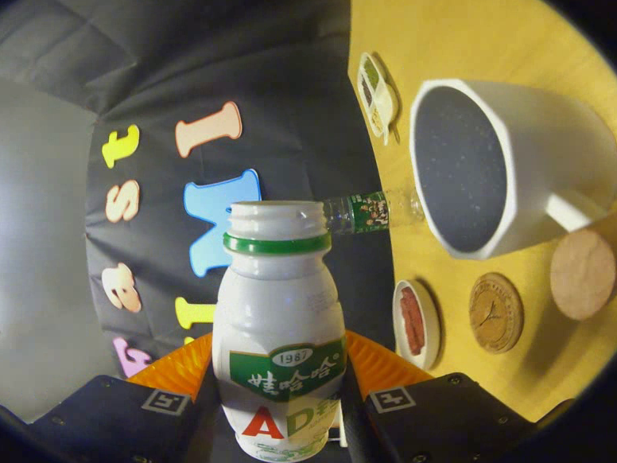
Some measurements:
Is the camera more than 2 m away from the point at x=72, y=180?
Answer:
no
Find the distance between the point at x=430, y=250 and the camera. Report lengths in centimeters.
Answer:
I'd say 35.5 cm.
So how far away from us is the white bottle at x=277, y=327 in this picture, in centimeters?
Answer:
It's roughly 8.4 cm from the lens.
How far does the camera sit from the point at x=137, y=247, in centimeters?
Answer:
83.9 cm.
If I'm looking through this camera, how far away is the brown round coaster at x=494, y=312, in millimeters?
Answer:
The camera is 180 mm from the brown round coaster at x=494, y=312.
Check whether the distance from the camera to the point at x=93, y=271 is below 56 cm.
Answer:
no
